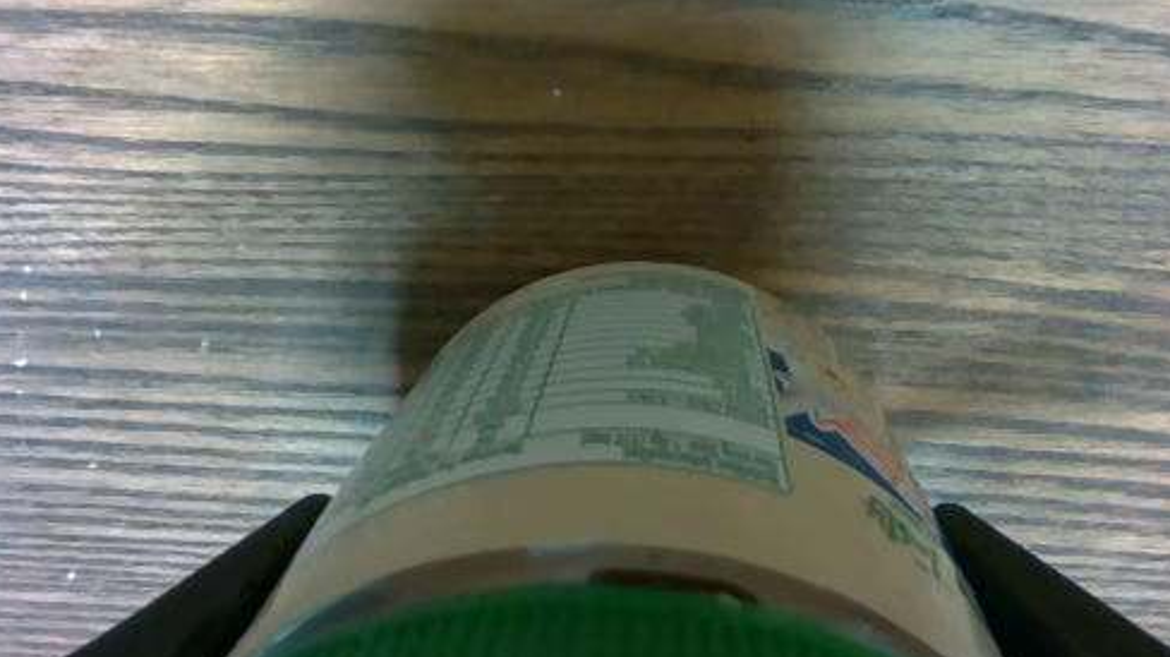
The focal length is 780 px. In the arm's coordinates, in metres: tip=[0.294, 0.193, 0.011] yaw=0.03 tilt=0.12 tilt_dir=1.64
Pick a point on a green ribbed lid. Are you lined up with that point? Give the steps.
Green ribbed lid: at (562, 639)
Going straight down, the gripper lands at: (654, 458)
Gap right in the picture ≈ -0.005 m
Gap up in the picture ≈ 0.023 m, ignoring height (the point only appears below the landing spot because of the viewpoint)
Picture right, in the arm's axes = (cos(yaw), sin(yaw)) = (cos(0.03), sin(0.03)) = (1.000, 0.030)
Picture up, in the arm's axes = (-sin(yaw), cos(yaw)) = (-0.030, 1.000)
Move = gap right × picture right + gap up × picture up = -0.005 × (1.000, 0.030) + 0.023 × (-0.030, 1.000) = (-0.006, 0.023) m
Target = tip + move = (0.294, 0.193) + (-0.006, 0.023) = (0.288, 0.216) m
Distance to move = √((-0.006)² + 0.023²) = 0.024 m
Lined up (within 0.02 m)? 0.024 ≥ 0.02, so no
